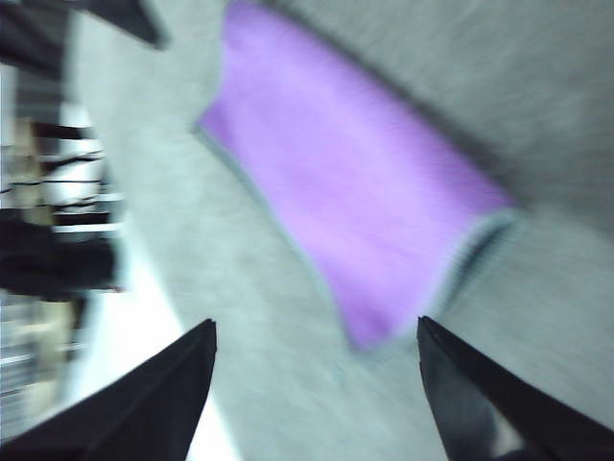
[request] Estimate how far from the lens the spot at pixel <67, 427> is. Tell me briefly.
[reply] About 7.2 centimeters from the camera.
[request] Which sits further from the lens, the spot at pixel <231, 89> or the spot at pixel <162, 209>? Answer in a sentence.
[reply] It's the spot at pixel <162, 209>.
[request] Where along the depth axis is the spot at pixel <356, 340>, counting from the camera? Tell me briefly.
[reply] 22.7 centimeters or so.
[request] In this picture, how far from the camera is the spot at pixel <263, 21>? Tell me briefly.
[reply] Approximately 27.4 centimeters.
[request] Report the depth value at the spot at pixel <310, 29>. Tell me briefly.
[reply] Approximately 26.9 centimeters.
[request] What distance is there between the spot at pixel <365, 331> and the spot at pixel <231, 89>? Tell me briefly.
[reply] Close to 20.2 centimeters.
